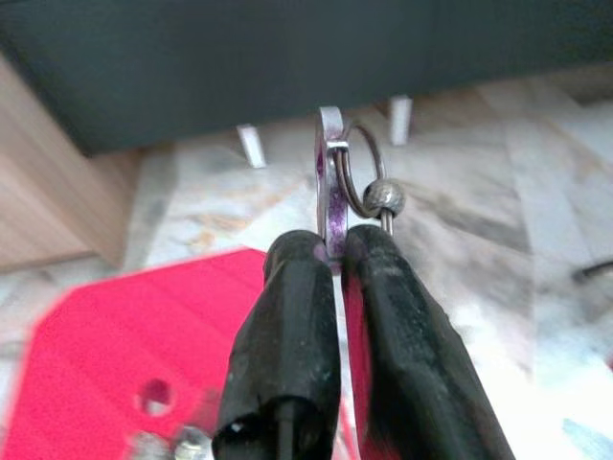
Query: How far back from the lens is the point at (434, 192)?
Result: approx. 95.7 centimetres
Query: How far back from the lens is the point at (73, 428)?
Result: approx. 31.1 centimetres
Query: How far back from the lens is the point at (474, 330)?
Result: approx. 75.2 centimetres
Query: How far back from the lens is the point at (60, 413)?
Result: approx. 32.0 centimetres
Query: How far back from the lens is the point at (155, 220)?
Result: approx. 100.7 centimetres
